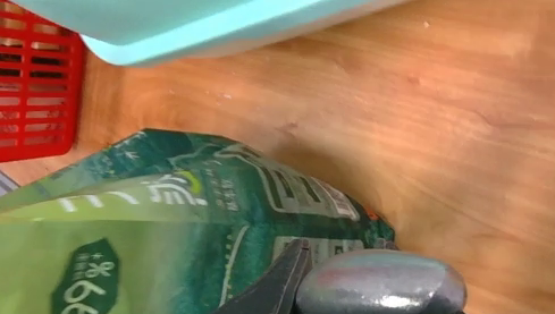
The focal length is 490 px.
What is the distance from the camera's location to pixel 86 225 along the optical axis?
0.199 metres

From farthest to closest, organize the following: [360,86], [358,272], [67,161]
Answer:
[67,161] > [360,86] > [358,272]

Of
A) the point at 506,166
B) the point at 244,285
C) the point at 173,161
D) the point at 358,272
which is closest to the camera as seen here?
the point at 358,272

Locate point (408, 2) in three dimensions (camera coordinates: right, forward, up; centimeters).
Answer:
(8.5, 31.5, 10.0)

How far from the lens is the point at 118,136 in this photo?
0.554 m

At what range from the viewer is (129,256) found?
0.207m

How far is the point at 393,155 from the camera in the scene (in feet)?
1.057

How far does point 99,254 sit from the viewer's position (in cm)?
19.9

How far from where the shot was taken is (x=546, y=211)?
10.03 inches

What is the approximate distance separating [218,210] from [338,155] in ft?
0.441

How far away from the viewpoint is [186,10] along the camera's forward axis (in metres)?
0.290

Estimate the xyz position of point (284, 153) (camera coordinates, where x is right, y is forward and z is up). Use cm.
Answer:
(0.7, 38.9, 0.2)

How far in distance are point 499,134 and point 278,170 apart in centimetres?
13.3

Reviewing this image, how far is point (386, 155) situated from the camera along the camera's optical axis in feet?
1.069

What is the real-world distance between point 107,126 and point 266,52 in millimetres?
247

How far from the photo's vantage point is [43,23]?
54.6cm

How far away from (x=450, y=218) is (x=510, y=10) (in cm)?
12.8

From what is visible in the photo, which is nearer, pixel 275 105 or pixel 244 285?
pixel 244 285

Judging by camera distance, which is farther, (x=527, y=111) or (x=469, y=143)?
(x=469, y=143)

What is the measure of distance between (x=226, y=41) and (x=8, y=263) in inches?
6.66

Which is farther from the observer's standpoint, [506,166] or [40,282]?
[506,166]

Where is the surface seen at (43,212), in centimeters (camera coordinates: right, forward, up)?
(-8.9, 19.8, -2.2)

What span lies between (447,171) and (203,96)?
9.51 inches
